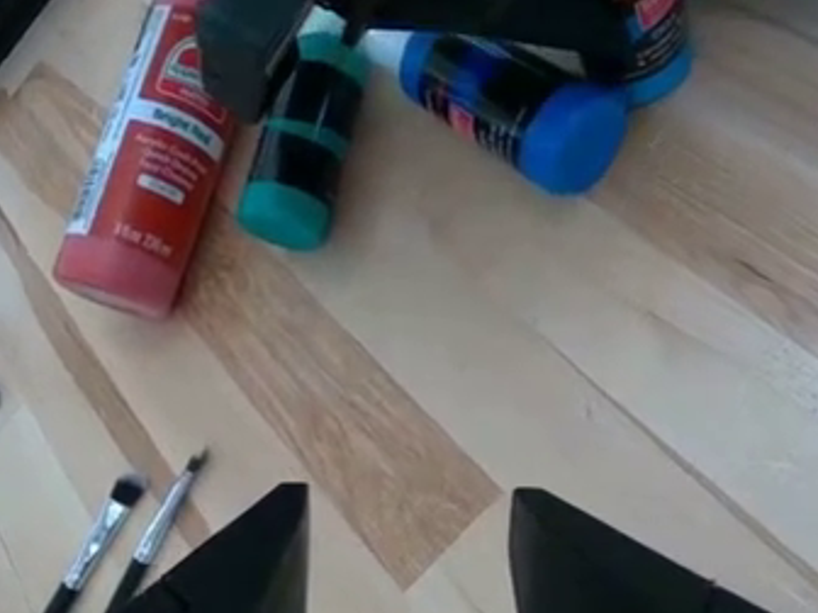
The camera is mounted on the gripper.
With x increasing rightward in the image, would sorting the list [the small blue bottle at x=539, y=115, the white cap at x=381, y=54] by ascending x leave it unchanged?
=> No.
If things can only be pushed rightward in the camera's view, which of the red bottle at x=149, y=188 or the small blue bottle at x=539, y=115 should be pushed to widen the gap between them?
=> The small blue bottle.
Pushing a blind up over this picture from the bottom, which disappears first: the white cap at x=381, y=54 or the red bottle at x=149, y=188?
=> The red bottle.
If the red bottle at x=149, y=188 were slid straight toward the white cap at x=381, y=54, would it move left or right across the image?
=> Right.
